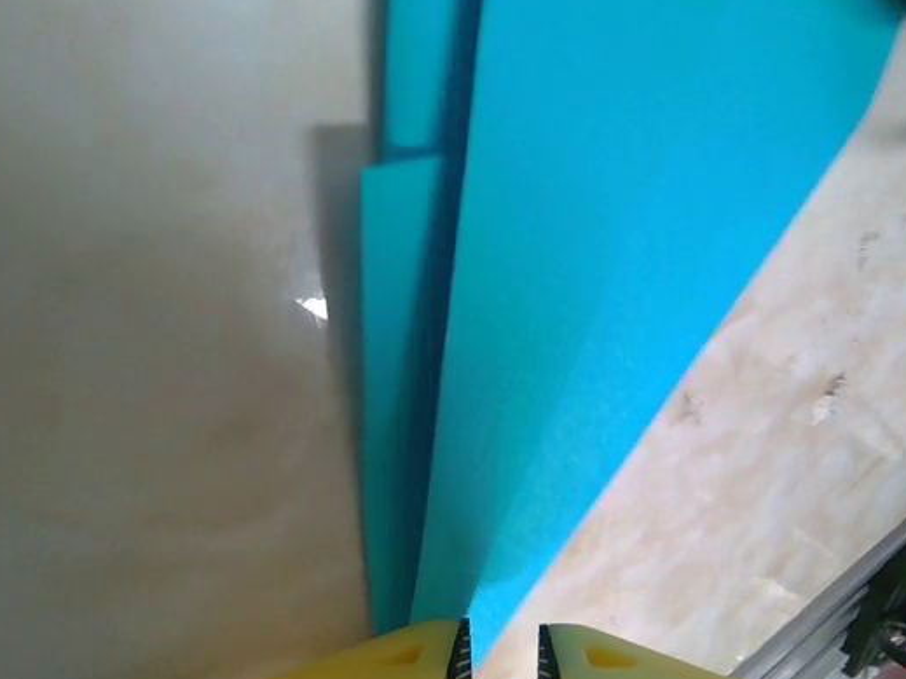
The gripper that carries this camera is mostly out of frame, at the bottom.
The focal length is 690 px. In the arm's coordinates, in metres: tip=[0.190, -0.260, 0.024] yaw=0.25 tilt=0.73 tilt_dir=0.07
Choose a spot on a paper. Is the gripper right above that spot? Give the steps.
Paper: pixel (617, 241)
Spot straight below the gripper: (459, 609)
Offset right in the image: about 0.028 m
Offset up in the image: about 0.049 m
Image right, in the arm's axes = (cos(yaw), sin(yaw)) = (cos(0.25), sin(0.25)) = (0.969, 0.247)
Image up, in the arm's axes = (-sin(yaw), cos(yaw)) = (-0.247, 0.969)
Move = offset right * image right + offset up * image up = 0.028 * (0.969, 0.247) + 0.049 * (-0.247, 0.969) = (0.015, 0.054) m
Target = tip + move = (0.190, -0.260) + (0.015, 0.054) = (0.205, -0.206) m
Distance to move = sqrt(0.015^2 + 0.054^2) = 0.056 m
Lined up (within 0.02 m)? 0.056 >= 0.02, so no
